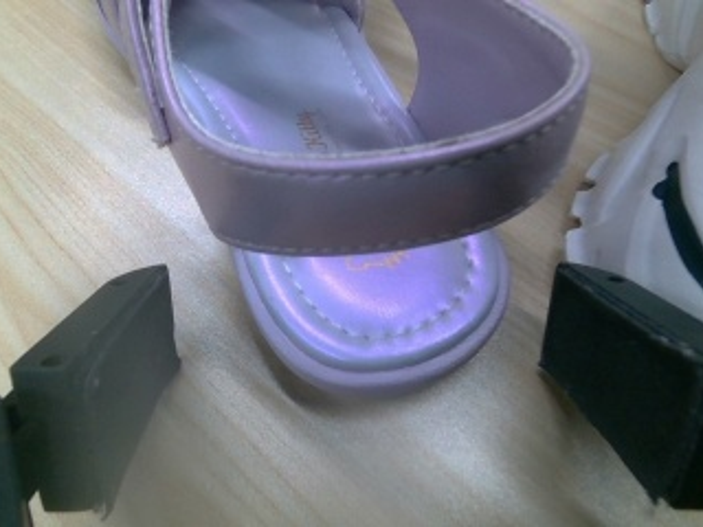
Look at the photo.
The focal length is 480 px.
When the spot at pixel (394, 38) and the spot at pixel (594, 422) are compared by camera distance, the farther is the spot at pixel (394, 38).
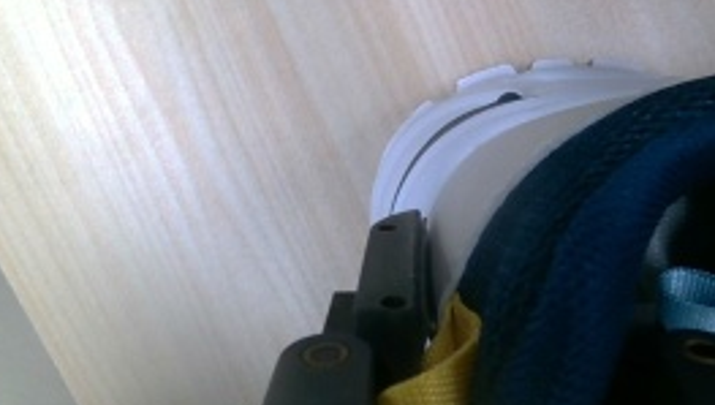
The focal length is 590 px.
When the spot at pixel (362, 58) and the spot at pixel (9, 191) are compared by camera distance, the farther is the spot at pixel (9, 191).
